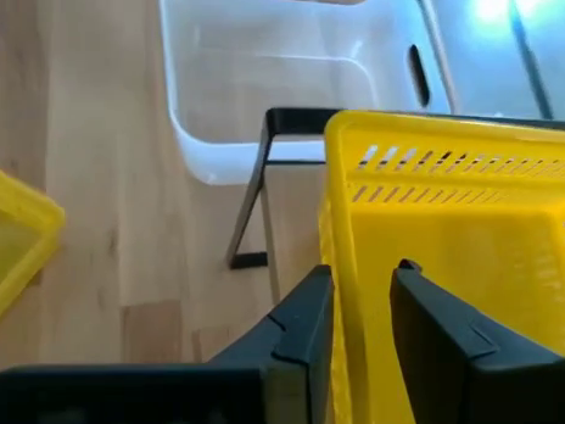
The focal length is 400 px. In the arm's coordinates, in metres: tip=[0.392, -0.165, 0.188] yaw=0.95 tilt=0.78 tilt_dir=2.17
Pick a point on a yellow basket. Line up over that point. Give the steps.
Yellow basket: at (514, 238)
Going straight down, the gripper lands at: (363, 280)
Gap right in the image ≈ 0.100 m
Gap up in the image ≈ 0.034 m
Image right, in the arm's axes = (cos(yaw), sin(yaw)) = (cos(0.95), sin(0.95)) = (0.582, 0.813)
Image up, in the arm's axes = (-sin(yaw), cos(yaw)) = (-0.813, 0.582)
Move = gap right × image right + gap up × image up = 0.100 × (0.582, 0.813) + 0.034 × (-0.813, 0.582) = (0.031, 0.101) m
Goal = tip + move = (0.392, -0.165) + (0.031, 0.101) = (0.423, -0.064) m
Length of the move = √(0.031² + 0.101²) = 0.106 m
Lined up before moving (within 0.02 m)? 0.106 ≥ 0.02, so no
